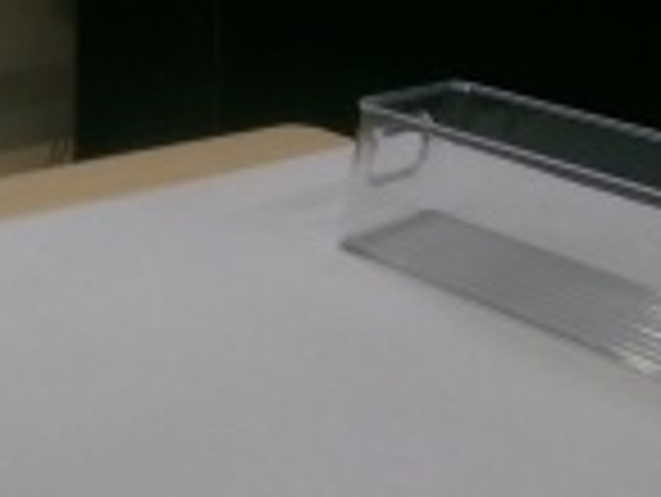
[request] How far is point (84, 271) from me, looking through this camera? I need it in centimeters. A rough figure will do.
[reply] About 43 cm.
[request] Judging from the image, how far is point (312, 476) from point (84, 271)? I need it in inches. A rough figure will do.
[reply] About 6 in.
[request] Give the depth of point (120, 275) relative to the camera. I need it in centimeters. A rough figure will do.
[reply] About 43 cm.
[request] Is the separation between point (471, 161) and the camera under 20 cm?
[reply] No.
